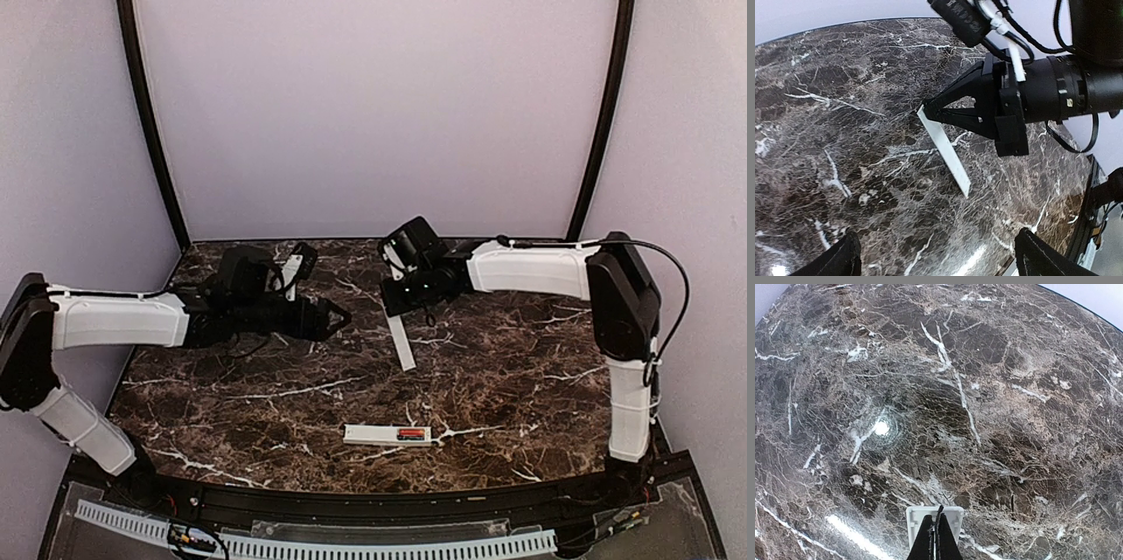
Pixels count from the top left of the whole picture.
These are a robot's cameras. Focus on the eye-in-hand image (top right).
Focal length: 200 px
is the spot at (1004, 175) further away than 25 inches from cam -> No.
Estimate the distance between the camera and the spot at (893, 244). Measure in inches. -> Approx. 8.3 inches.
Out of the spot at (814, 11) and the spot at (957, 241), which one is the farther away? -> The spot at (814, 11).
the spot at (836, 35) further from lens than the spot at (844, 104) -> Yes.
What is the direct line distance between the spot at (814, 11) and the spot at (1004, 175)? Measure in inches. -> Approx. 20.8 inches.
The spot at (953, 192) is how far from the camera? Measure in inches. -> Approx. 11.0 inches.
